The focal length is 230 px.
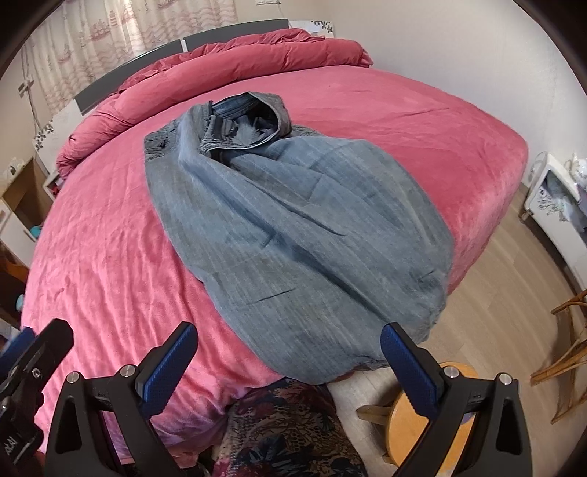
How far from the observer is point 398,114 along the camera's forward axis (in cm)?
39.4

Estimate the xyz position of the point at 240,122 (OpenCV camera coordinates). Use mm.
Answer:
(-71, -204, 296)

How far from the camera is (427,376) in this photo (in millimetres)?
61

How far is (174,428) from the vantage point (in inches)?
5.76

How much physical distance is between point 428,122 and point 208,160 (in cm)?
48.1

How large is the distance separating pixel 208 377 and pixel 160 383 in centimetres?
12.1

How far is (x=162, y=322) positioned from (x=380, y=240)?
224 millimetres

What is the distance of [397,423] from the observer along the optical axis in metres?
0.370

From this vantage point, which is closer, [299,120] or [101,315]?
[101,315]

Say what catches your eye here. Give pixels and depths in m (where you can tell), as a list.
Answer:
- bed (109, 257): 0.253 m
- headboard (234, 35)

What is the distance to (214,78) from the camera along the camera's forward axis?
2.189ft

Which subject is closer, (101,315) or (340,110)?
(101,315)

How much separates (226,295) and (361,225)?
13.9 cm

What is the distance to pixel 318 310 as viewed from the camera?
0.602 feet

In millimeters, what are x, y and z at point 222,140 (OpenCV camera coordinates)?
(-81, -144, 247)

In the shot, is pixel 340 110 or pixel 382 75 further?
pixel 382 75

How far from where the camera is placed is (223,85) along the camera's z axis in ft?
2.356

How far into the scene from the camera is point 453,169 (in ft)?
0.901
